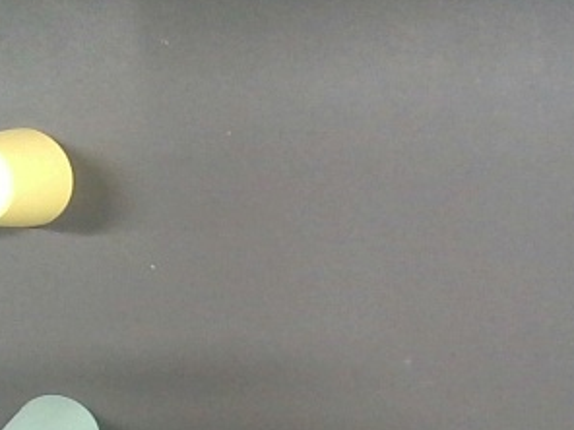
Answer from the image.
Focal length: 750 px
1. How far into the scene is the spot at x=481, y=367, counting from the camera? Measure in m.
0.586 m
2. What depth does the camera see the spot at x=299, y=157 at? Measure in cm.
58.4 cm
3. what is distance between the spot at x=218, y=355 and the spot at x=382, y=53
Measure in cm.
26.7 cm
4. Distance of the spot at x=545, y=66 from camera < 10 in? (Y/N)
N
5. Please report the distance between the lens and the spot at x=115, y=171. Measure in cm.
59.8 cm
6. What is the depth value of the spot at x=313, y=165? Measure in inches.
23.0 in
